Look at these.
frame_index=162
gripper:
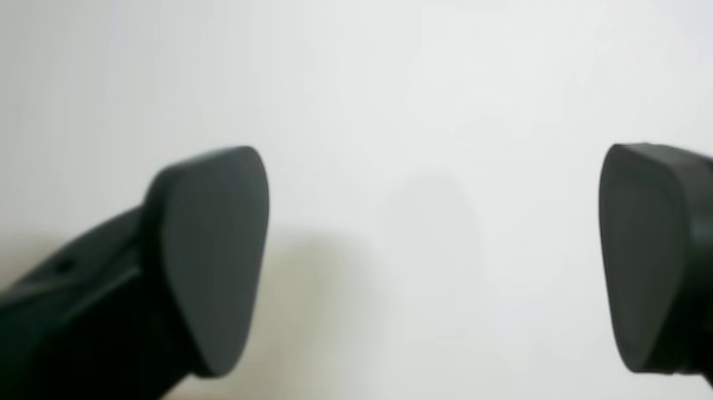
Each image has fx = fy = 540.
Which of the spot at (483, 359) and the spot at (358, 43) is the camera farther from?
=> spot at (358, 43)
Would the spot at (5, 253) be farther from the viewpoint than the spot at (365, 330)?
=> yes
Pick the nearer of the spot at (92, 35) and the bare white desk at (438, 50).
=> bare white desk at (438, 50)
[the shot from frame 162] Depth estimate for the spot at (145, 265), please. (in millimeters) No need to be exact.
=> 78
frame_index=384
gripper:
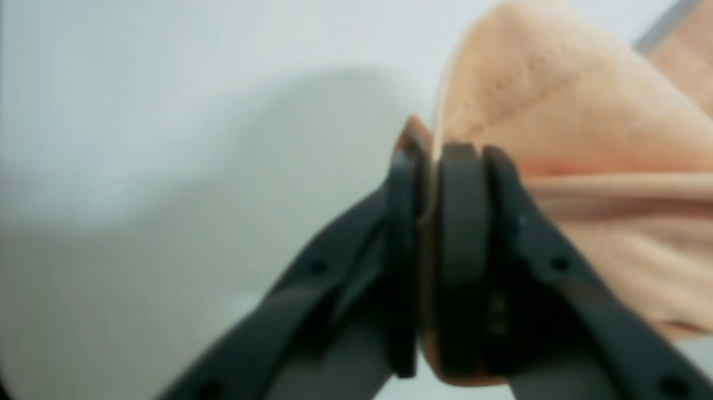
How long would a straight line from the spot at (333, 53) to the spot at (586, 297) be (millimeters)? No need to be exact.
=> 154
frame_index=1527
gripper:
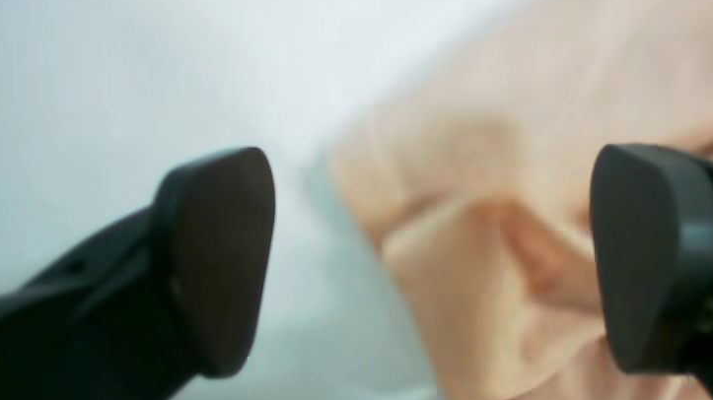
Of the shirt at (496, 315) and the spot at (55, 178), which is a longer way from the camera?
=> spot at (55, 178)
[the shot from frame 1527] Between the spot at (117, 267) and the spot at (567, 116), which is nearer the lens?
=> spot at (117, 267)
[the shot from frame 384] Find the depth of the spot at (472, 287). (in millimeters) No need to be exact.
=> 90
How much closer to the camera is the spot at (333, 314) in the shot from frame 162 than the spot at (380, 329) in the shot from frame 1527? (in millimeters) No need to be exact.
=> 38
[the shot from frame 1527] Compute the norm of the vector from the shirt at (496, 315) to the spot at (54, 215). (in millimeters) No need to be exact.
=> 225
